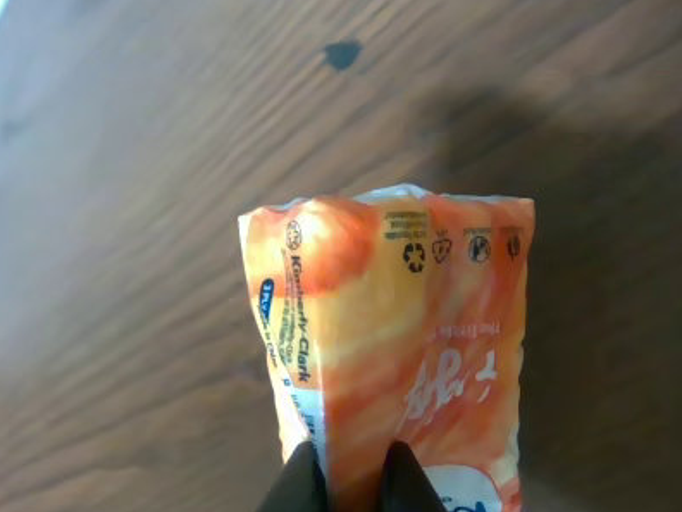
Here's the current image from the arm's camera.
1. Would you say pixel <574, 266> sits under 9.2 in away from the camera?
Yep
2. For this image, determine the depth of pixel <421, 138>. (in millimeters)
Approx. 162 mm
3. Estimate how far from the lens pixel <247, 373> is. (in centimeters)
Approx. 20 cm
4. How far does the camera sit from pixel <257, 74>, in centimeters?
Approx. 21 cm
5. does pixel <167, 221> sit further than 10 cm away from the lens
Yep
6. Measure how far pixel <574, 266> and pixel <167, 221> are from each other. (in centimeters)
Approx. 17 cm
